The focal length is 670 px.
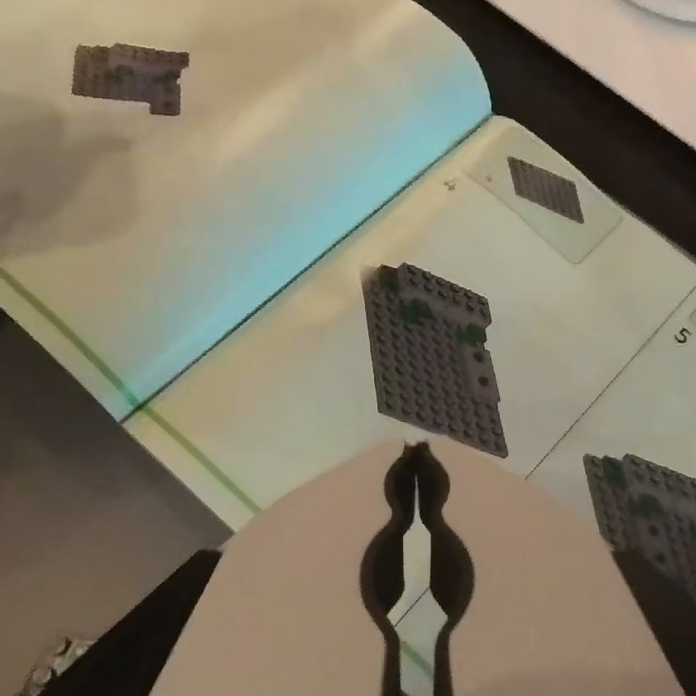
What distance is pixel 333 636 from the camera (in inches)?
3.00

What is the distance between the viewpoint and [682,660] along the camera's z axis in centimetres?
6.8

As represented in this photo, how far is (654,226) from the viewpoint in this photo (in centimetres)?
25.0

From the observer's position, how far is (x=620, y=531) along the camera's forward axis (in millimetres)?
186

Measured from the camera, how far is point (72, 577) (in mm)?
184

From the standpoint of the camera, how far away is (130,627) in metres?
0.081
